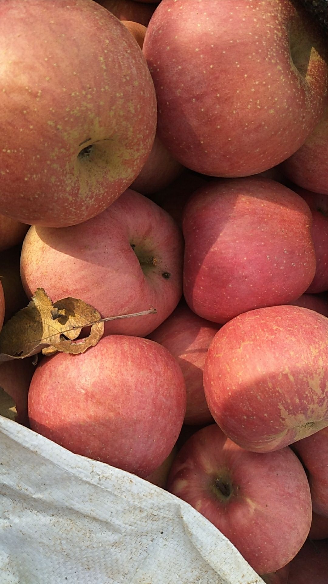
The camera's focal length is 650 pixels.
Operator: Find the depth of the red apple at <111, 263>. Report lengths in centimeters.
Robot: Depth: 31.3 cm.
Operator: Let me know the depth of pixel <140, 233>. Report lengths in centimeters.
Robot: Around 33.5 cm.
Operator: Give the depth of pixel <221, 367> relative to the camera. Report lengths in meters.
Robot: Depth: 0.312 m.
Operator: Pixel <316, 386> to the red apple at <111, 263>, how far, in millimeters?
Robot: Looks like 111 mm.
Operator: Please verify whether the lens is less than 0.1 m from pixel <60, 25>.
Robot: no
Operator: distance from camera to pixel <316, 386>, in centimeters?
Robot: I'd estimate 29.4 cm.
